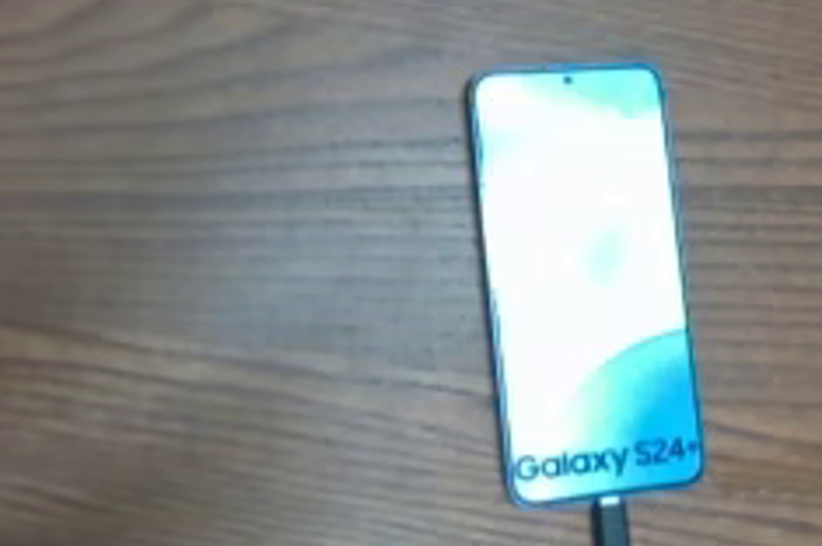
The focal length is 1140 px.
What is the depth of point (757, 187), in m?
0.45
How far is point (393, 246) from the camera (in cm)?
41.2
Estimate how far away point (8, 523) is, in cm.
37.5
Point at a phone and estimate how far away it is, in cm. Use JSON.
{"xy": [564, 120], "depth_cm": 42.1}
